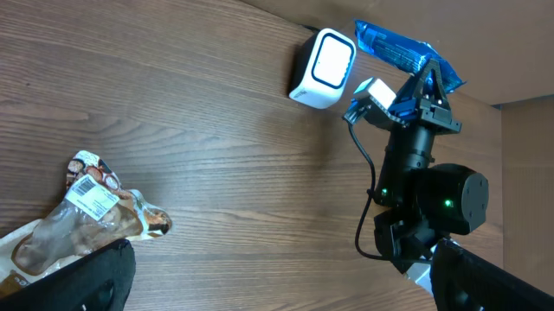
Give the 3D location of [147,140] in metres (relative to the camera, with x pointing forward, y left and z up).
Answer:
(0.420, 0.197, 0.024)

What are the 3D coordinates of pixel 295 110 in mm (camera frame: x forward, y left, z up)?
(550, -33, 90)

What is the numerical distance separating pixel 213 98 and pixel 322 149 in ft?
0.78

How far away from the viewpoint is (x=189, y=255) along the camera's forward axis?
43.8 cm

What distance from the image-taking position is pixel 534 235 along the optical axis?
833mm

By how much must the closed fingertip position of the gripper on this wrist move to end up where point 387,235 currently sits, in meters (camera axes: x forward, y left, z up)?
(0.277, -0.145, -0.071)

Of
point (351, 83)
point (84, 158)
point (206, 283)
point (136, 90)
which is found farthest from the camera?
point (351, 83)

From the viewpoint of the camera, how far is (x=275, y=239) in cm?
51.1

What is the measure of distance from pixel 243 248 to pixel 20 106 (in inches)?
14.55

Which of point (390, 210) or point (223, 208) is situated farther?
point (223, 208)

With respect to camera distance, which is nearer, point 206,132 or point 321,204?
point 206,132

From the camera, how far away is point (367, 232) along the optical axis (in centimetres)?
62.0

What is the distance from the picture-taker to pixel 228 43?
0.49 meters

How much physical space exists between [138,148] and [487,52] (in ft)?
2.38

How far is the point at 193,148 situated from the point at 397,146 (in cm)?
30.7

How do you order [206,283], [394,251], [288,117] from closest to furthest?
[394,251], [206,283], [288,117]

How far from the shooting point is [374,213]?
63.3 centimetres

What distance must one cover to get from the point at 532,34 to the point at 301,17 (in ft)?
1.47

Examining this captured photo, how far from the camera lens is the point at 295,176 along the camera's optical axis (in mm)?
540

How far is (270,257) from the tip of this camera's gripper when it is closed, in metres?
0.43

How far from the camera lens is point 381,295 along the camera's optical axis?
62.7cm

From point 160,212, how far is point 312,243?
29.9cm

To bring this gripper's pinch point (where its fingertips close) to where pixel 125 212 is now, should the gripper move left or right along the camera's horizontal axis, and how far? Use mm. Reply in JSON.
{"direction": "left", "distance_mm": 191}

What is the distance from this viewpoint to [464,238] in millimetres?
790

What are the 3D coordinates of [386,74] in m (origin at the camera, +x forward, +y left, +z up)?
(0.681, -0.262, 0.199)

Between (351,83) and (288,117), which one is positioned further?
(351,83)

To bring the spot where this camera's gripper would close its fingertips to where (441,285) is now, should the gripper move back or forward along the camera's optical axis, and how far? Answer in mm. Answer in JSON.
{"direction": "back", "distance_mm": 17}
